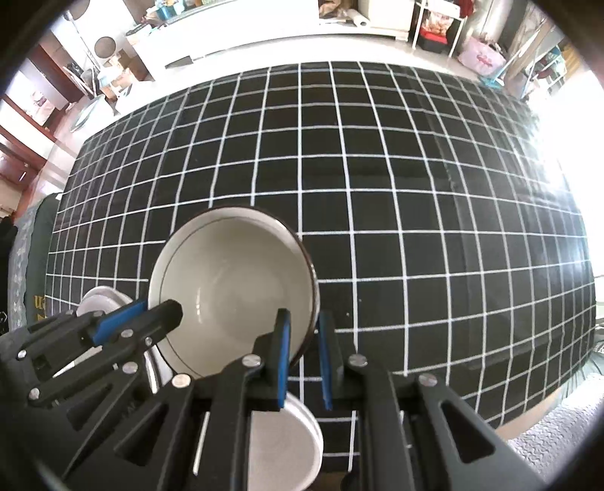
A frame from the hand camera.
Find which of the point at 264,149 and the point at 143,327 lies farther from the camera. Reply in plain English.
It would be the point at 264,149.

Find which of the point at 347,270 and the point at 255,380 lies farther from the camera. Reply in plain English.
It would be the point at 347,270.

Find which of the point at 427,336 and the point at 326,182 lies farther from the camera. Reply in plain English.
It would be the point at 326,182.

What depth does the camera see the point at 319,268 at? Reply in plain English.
It's roughly 0.214 m from the lens.

